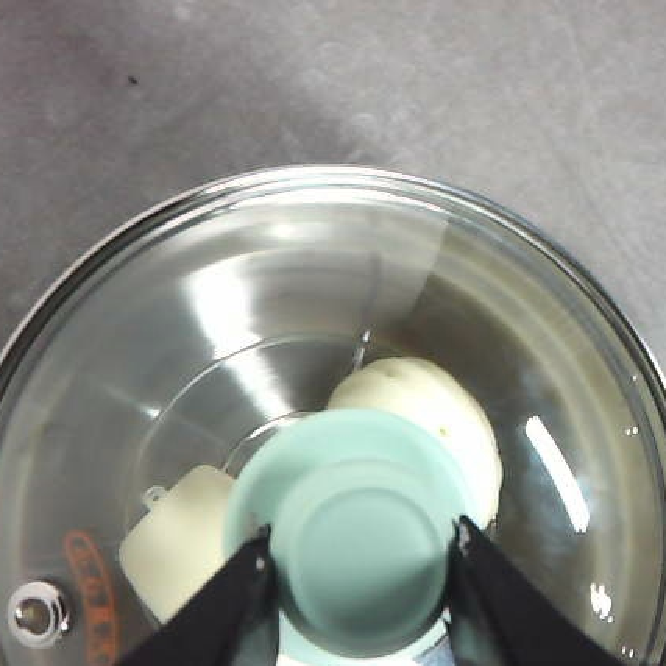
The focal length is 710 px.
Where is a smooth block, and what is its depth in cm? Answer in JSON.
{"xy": [175, 545], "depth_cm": 17.0}
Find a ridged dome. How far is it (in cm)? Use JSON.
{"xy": [426, 404], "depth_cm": 17.5}
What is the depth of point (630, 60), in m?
0.333
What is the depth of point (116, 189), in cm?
29.9
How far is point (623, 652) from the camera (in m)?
0.159
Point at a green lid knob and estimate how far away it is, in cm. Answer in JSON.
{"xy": [361, 507], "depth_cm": 10.6}
